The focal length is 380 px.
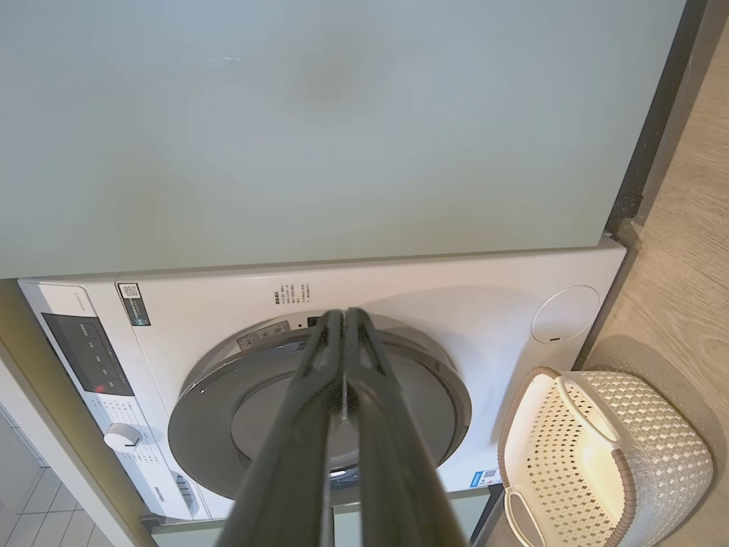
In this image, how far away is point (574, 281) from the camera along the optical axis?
54.0 cm

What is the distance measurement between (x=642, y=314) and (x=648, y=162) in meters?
0.21

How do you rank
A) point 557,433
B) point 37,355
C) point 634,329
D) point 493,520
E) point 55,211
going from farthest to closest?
1. point 493,520
2. point 557,433
3. point 634,329
4. point 37,355
5. point 55,211

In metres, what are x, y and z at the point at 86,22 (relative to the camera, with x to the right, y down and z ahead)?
(-0.238, -0.216, 0.292)

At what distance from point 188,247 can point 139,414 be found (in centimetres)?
31.9

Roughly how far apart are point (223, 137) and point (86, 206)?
0.17 metres

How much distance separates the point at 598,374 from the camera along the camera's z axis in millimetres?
532

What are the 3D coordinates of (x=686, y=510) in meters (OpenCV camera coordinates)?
(0.391, 0.288, 0.441)

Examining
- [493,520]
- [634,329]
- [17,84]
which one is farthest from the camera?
[493,520]

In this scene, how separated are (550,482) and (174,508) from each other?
717 millimetres

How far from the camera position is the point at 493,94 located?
0.39 meters

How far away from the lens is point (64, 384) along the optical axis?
0.52 m

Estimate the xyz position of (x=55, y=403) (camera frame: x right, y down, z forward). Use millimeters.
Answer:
(-453, 192, 505)

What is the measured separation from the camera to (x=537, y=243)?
1.615 ft

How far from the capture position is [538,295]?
1.778 feet

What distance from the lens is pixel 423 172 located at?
16.37 inches

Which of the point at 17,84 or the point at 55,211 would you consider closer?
the point at 17,84

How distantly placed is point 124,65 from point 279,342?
1.081ft

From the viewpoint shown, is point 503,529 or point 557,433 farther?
point 503,529

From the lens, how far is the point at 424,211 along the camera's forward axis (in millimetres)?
441

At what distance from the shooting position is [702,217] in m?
0.45

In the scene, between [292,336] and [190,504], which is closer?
[292,336]

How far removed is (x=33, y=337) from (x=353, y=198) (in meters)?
0.47
